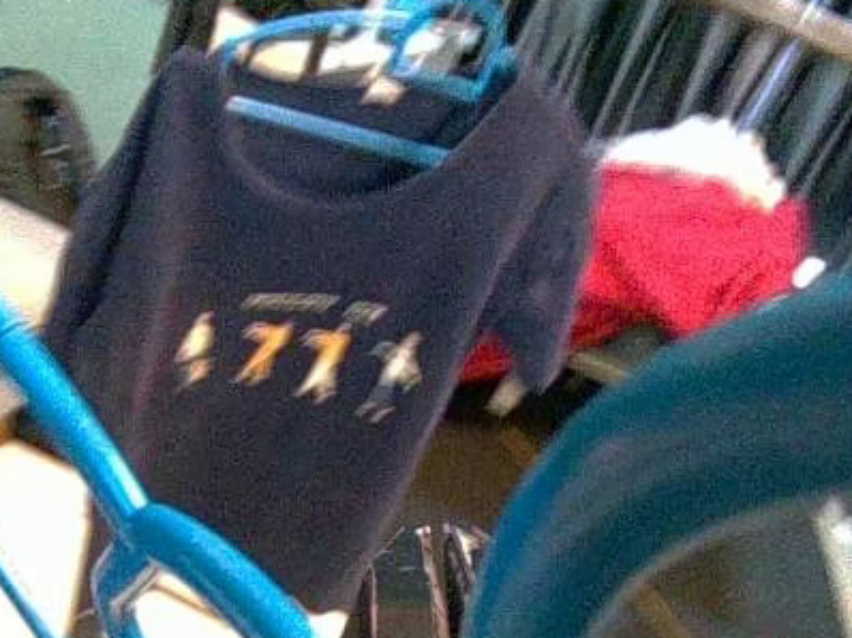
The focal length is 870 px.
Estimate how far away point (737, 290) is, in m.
1.57
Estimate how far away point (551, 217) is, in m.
0.62
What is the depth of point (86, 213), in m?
0.57
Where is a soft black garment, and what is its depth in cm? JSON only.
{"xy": [279, 296], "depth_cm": 61.9}
